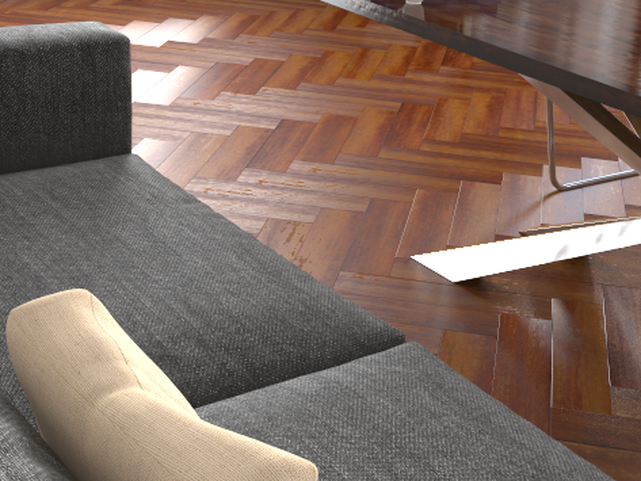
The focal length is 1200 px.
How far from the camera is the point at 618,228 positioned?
2.94 meters

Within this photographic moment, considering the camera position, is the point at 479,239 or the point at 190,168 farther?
the point at 190,168

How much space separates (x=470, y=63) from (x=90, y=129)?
115 inches

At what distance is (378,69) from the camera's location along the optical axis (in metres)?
5.26

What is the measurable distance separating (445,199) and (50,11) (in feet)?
9.36

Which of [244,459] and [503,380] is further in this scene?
[503,380]

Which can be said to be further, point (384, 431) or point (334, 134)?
point (334, 134)

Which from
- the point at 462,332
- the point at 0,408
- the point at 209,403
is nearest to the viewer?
the point at 0,408

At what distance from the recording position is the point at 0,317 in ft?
6.82

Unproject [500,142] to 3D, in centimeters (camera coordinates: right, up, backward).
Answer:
(67, 36, -440)

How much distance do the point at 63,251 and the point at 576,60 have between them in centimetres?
112

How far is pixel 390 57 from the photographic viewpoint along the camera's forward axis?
547cm

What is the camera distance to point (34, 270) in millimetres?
2249

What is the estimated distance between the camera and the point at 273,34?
5.74 m

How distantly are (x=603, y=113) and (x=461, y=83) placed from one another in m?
2.28

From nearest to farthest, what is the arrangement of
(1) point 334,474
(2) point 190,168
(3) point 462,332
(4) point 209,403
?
(1) point 334,474
(4) point 209,403
(3) point 462,332
(2) point 190,168

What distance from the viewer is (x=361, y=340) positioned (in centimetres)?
213

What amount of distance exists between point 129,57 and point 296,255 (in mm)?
763

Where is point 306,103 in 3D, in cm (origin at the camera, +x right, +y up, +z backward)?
(-5, 54, -471)

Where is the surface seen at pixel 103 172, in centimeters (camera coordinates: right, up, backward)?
(-49, 16, -275)

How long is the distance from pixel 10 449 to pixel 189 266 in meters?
1.26

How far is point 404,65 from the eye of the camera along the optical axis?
5356 mm

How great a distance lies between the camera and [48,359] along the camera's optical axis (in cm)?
117
